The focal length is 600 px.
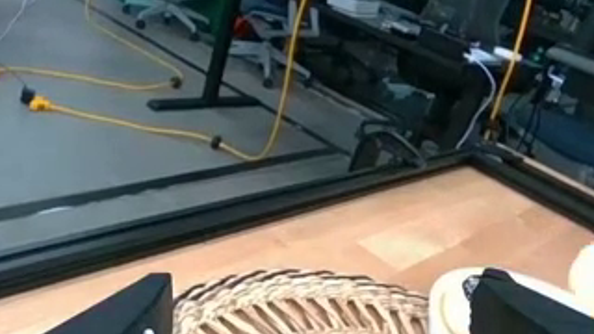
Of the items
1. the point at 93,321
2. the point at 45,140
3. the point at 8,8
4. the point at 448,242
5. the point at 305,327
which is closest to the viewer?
the point at 93,321

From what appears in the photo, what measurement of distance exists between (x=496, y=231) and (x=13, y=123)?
2104 millimetres

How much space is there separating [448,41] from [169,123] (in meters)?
1.29

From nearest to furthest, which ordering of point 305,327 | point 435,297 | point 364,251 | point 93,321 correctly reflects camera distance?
1. point 93,321
2. point 305,327
3. point 435,297
4. point 364,251

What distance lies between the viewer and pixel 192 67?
11.480 feet

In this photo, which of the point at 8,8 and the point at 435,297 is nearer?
the point at 435,297

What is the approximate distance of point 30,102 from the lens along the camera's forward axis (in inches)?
96.74

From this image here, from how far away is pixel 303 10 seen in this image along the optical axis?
2.34 meters

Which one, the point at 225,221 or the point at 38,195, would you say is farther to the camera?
the point at 38,195

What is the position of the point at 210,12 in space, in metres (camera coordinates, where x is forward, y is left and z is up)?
(3.614, 0.518, 0.920)

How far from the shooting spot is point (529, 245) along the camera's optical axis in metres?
0.63

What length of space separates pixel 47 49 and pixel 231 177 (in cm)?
140.2

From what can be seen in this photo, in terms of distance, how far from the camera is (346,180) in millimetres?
612

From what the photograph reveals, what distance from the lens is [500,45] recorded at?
2329 mm

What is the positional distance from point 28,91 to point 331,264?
2.39 m

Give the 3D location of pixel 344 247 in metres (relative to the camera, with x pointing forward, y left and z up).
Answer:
(0.500, -0.039, -0.068)

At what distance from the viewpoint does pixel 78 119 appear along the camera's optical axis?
8.113ft

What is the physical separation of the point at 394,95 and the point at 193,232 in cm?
316.8

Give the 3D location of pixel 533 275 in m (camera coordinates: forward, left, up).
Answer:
(0.565, -0.220, -0.102)

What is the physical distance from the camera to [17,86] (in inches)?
101.71

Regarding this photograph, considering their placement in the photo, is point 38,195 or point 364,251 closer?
point 364,251

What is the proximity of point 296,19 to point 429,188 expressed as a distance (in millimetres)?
1749

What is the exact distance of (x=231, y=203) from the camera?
1.642 ft
